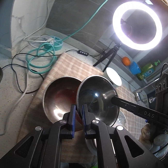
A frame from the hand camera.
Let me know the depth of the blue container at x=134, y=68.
53.5 centimeters
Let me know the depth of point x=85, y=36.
43.0 centimeters
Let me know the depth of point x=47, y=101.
18.2 centimeters
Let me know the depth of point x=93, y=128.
7.3 centimeters
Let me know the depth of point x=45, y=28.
38.6 centimeters
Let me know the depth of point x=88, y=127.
7.2 centimeters
